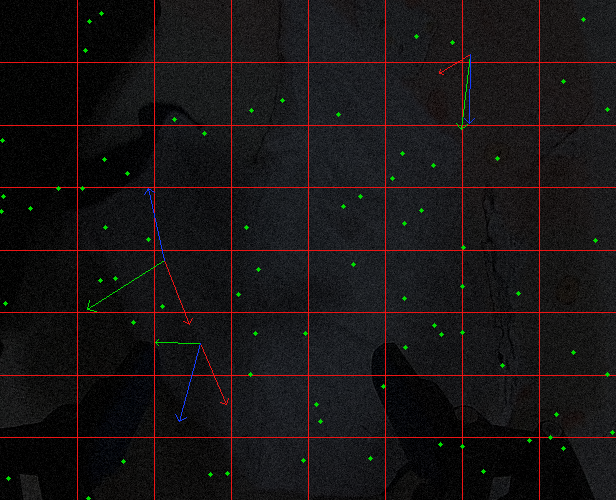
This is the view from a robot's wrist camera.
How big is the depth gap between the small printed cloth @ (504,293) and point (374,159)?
0.235 meters.

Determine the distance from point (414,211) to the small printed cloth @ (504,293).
0.348 meters.

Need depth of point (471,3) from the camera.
0.369 meters.

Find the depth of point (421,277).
0.333 meters.

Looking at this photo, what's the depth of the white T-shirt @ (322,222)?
0.236 meters.

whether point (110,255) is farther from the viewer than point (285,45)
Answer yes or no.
No.

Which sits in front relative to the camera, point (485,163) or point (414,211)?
Point (414,211).

